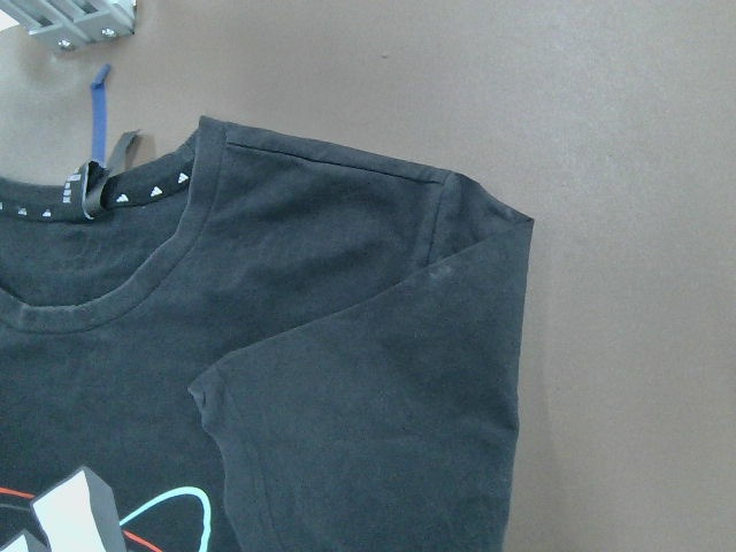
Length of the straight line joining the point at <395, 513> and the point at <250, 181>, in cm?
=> About 18.4 centimeters, straight-line.
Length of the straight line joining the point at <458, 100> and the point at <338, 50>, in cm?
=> About 7.7 centimeters, straight-line.
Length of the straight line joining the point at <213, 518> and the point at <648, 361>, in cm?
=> About 22.0 centimeters, straight-line.
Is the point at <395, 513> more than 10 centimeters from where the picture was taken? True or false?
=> true
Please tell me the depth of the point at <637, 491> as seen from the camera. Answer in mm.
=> Maybe 226 millimeters.
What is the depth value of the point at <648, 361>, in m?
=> The depth is 0.235 meters.
